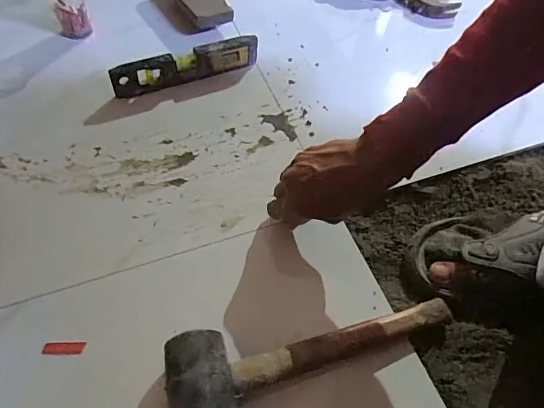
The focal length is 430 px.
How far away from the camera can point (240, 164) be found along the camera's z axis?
1.747 ft

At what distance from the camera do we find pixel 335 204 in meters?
0.403

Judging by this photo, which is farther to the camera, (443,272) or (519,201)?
(519,201)

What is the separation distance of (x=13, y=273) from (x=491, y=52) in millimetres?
478

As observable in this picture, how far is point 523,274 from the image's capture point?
0.436 metres

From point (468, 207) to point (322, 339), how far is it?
10.89 inches

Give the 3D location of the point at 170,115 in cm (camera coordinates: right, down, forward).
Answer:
(-13.3, -11.6, 56.7)

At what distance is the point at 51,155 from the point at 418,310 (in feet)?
1.482

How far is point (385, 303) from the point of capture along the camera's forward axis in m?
0.445

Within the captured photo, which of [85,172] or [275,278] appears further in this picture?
[85,172]

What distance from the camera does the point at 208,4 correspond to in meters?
0.653

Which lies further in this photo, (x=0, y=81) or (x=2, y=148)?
(x=0, y=81)

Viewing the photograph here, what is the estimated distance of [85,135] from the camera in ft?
1.775

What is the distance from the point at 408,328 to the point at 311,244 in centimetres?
13.0

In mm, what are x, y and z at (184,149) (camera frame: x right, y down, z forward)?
(-110, -68, 539)

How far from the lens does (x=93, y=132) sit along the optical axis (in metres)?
0.545

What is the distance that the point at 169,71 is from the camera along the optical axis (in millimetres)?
588

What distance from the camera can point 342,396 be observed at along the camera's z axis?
39.7cm

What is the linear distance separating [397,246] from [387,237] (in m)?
0.016

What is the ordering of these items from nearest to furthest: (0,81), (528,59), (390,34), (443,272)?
(528,59), (443,272), (0,81), (390,34)

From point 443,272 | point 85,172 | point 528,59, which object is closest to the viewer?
point 528,59

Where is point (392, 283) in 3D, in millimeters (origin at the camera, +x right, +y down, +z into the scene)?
(130, 86, 465)

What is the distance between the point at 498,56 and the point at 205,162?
0.329 m
